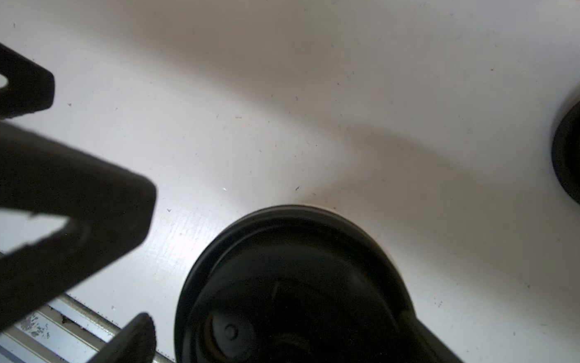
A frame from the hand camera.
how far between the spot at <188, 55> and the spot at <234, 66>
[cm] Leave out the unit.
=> 4.2
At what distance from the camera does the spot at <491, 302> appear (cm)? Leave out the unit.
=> 21.4
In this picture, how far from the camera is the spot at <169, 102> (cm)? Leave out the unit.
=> 22.5
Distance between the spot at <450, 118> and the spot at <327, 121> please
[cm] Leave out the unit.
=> 9.1
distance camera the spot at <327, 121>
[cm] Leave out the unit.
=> 22.0
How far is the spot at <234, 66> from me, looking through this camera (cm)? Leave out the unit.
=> 22.3
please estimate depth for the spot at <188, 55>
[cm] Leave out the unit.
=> 22.5
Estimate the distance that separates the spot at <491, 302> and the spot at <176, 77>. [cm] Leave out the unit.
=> 29.2
